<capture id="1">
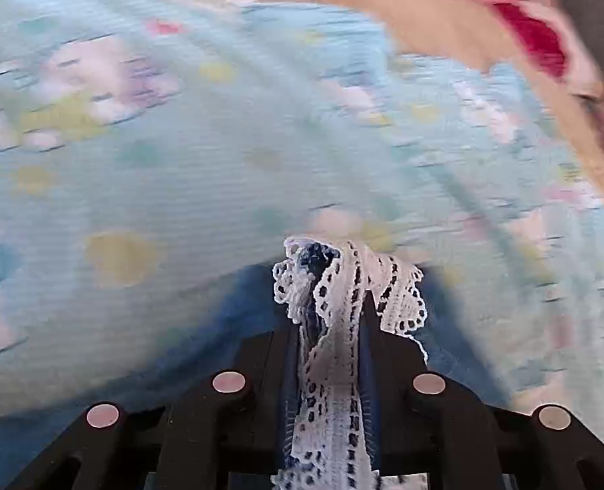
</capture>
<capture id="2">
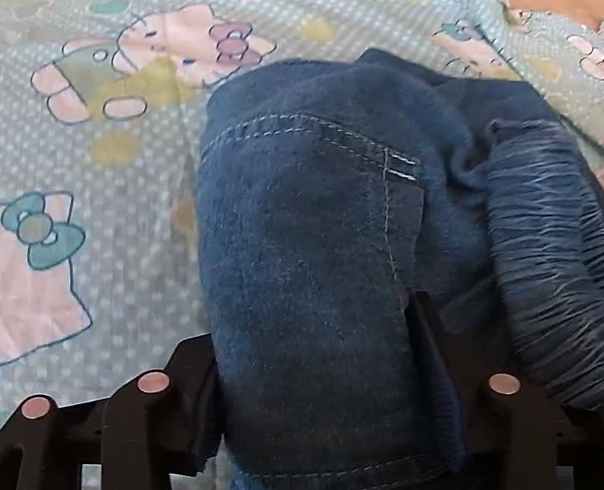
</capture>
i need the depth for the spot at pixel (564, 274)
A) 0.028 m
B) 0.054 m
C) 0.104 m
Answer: C
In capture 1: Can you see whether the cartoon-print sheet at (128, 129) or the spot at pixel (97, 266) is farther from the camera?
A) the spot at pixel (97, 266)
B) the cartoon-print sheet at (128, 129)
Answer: B
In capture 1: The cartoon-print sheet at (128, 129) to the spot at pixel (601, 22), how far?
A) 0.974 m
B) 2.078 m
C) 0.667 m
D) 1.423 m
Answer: D
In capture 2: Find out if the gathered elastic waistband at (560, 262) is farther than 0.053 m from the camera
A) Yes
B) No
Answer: A
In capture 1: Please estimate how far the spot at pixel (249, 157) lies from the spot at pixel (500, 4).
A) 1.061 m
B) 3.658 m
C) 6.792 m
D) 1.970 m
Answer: A
